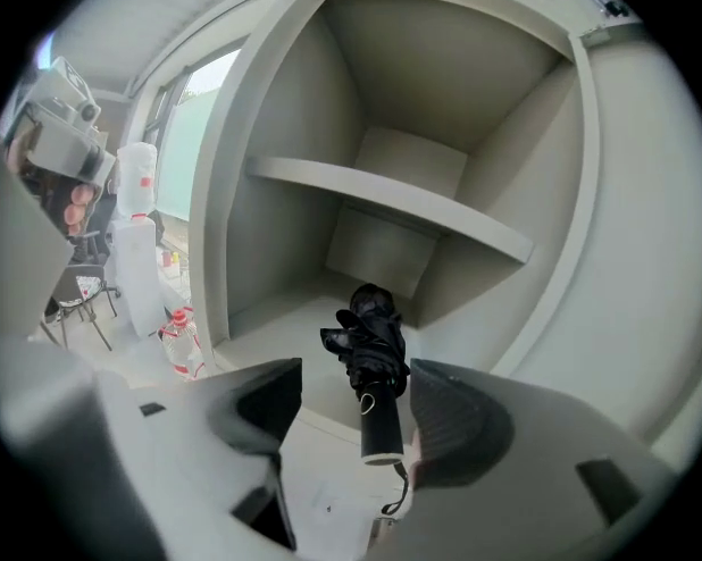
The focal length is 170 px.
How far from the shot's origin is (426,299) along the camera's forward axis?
36.1 cm

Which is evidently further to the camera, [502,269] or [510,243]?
[502,269]

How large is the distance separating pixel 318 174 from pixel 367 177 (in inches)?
1.65

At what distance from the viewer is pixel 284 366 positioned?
0.075m

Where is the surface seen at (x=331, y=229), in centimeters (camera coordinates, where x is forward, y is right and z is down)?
(45.5, -5.5, -13.8)

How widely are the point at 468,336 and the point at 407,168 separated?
0.423 m

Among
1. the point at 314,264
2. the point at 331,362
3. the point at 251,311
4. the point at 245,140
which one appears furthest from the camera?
the point at 314,264

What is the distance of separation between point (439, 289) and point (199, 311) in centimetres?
36.7

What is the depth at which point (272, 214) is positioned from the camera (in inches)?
8.54

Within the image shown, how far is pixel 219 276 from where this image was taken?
0.145 meters

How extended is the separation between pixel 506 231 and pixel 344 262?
432 mm

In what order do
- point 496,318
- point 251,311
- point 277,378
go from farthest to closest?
1. point 251,311
2. point 496,318
3. point 277,378

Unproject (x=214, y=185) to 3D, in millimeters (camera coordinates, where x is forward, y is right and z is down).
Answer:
(103, -107, -74)

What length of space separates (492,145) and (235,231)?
0.436 m

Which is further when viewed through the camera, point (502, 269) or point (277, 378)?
point (502, 269)

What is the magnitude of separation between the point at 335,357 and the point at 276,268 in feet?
0.575

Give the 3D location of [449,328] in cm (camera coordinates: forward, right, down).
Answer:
(21.3, 13.6, 6.7)

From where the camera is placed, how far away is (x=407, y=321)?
365mm

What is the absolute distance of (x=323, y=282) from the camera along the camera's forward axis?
16.94 inches

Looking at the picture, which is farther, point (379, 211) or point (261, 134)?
point (379, 211)

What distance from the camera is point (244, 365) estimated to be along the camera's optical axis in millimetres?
162

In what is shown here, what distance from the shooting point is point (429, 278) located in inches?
15.21

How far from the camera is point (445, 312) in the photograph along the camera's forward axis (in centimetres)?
24.4
